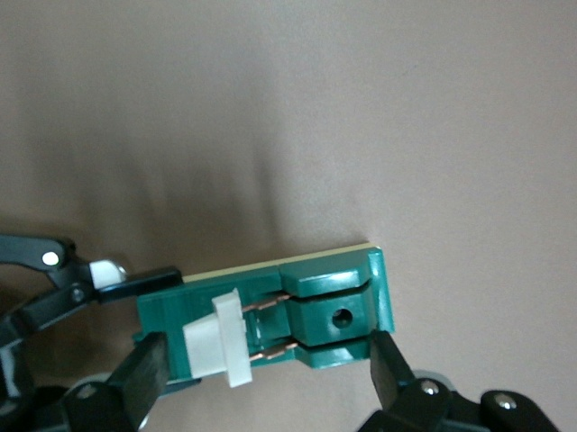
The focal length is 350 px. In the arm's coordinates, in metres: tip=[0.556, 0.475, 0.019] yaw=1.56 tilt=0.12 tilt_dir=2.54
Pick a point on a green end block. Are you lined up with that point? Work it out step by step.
Green end block: pixel (339, 301)
Spot straight below the gripper: (267, 344)
Error right in the image: about 0.030 m
Error up in the image: about 0.023 m
Image right, in the arm's axes = (cos(yaw), sin(yaw)) = (cos(1.56), sin(1.56)) = (0.011, 1.000)
Image up, in the arm's axes = (-sin(yaw), cos(yaw)) = (-1.000, 0.011)
Move = error right * image right + error up * image up = 0.030 * (0.011, 1.000) + 0.023 * (-1.000, 0.011) = (-0.023, 0.030) m
Goal = tip + move = (0.556, 0.475) + (-0.023, 0.030) = (0.533, 0.505) m
Distance to move = sqrt((-0.023)^2 + 0.030^2) = 0.038 m
Lined up (within 0.02 m)? 0.038 >= 0.02, so no
